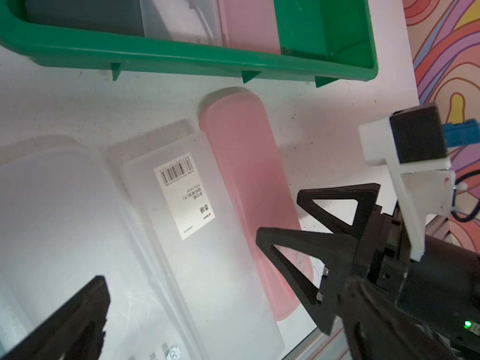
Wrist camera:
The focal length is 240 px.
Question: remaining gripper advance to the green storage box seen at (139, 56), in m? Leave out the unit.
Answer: 0.087

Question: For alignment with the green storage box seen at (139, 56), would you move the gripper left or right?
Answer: left

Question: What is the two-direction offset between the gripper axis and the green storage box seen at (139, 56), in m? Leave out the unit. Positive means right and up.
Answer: -0.049, 0.071

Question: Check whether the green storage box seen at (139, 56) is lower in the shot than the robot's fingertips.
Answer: no

